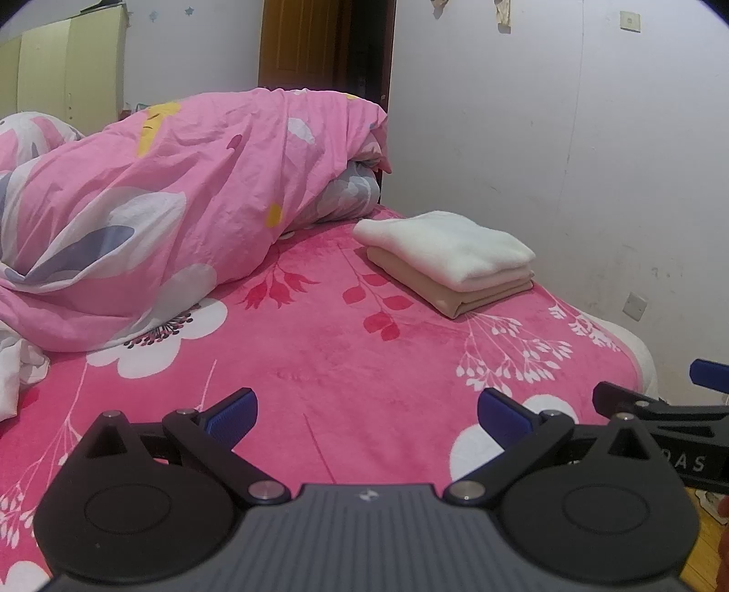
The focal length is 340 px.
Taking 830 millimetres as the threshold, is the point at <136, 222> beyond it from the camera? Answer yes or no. no
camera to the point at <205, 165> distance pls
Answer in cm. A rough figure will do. about 52 centimetres
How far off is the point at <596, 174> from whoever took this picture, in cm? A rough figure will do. about 102 centimetres
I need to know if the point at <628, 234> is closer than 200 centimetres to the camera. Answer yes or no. yes
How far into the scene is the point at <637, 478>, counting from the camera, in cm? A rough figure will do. about 5 centimetres
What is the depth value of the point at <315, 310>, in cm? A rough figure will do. about 54 centimetres
